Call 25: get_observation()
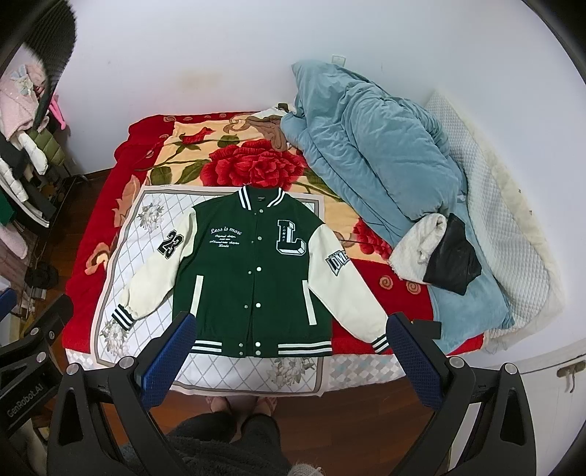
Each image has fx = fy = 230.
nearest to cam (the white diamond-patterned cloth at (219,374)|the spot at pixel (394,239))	The white diamond-patterned cloth at (219,374).
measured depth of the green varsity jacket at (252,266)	29.1 in.
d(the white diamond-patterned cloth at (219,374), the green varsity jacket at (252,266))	14.4 in.
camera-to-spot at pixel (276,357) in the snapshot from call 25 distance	24.2 in.
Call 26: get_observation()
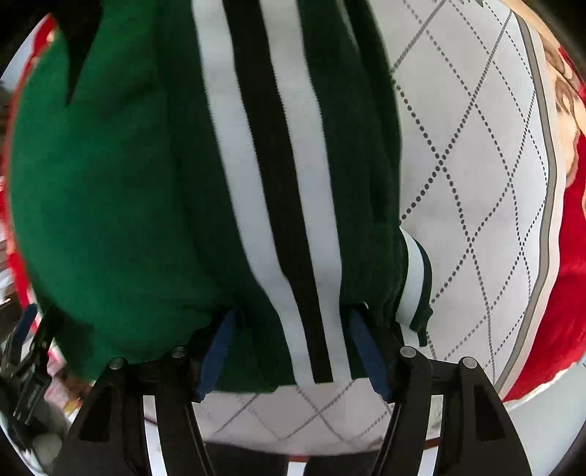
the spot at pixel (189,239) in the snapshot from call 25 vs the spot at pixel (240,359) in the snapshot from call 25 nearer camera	The spot at pixel (240,359) in the snapshot from call 25.
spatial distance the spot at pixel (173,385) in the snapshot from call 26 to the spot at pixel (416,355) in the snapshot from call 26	3.2 in.
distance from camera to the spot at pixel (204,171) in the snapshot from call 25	36.5 in.
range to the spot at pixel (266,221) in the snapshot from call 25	32.5 in.
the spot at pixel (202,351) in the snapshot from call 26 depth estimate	2.8 in.
